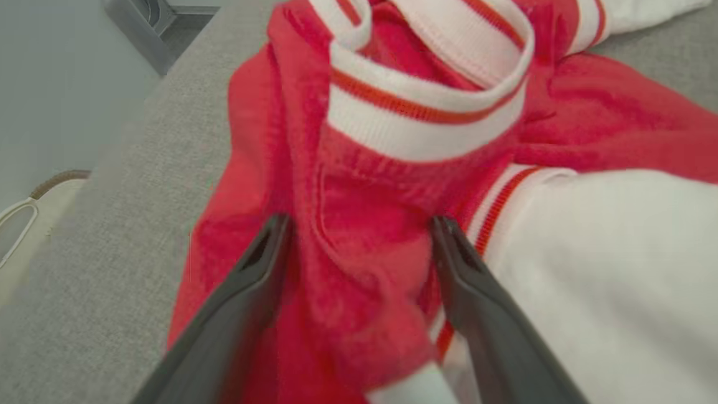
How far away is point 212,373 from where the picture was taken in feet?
0.201

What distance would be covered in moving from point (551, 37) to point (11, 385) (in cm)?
26.0

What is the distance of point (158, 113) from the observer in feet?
0.680

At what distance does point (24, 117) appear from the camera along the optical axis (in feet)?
1.538

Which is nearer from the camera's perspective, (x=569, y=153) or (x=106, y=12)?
(x=569, y=153)

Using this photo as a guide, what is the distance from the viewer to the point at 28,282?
0.163 m

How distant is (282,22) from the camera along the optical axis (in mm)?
117

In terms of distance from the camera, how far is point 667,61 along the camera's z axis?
5.55 inches

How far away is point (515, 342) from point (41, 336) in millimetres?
193

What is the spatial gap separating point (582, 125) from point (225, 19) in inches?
9.30

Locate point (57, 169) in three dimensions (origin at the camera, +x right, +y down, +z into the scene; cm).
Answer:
(-47.2, -5.1, 52.2)

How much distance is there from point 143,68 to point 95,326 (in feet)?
1.994

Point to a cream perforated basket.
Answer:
(13, 247)

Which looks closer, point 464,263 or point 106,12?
point 464,263

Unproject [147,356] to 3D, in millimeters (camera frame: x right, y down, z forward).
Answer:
(-82, 60, 130)

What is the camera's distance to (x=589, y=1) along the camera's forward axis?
0.428 ft

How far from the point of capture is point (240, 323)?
0.070m

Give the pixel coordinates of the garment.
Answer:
(366, 198)

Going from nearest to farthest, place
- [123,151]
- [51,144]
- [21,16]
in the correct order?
[123,151], [21,16], [51,144]
